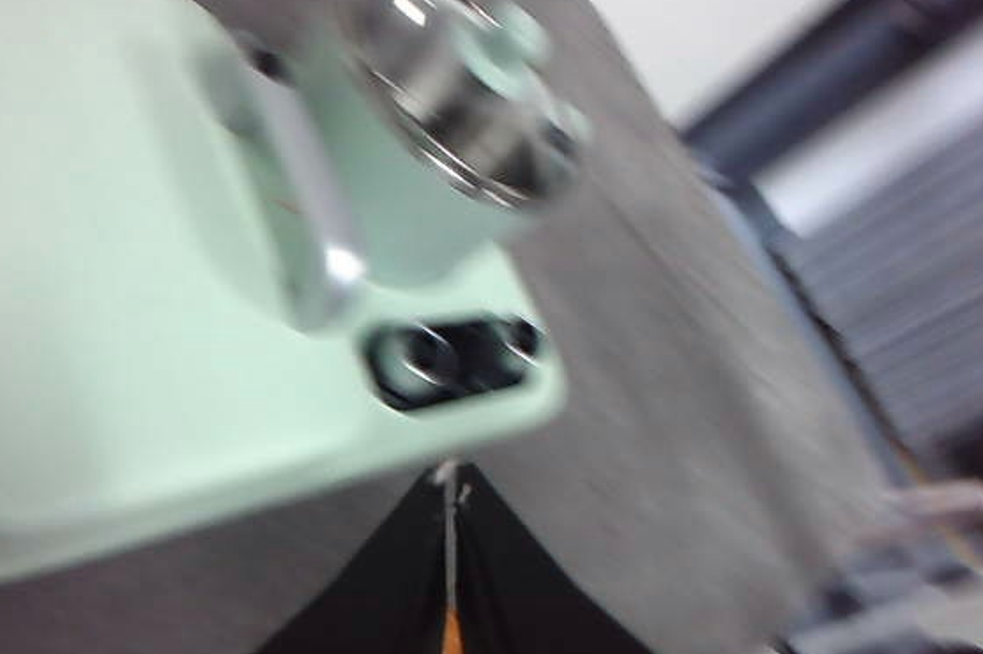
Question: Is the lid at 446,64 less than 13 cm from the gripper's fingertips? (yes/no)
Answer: No

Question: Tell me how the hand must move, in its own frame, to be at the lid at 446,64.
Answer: Left: 0.3 cm, up: 4.0 cm and forward: 32.2 cm

